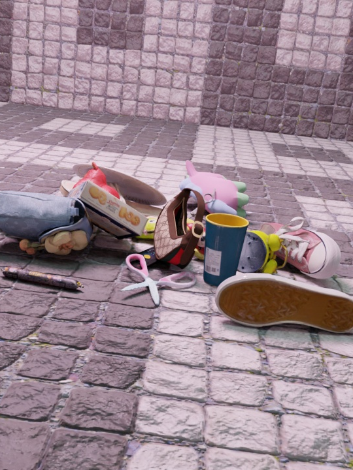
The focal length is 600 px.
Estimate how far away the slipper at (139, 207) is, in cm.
139.7
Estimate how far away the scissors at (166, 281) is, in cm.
106.8
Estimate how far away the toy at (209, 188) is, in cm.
153.3
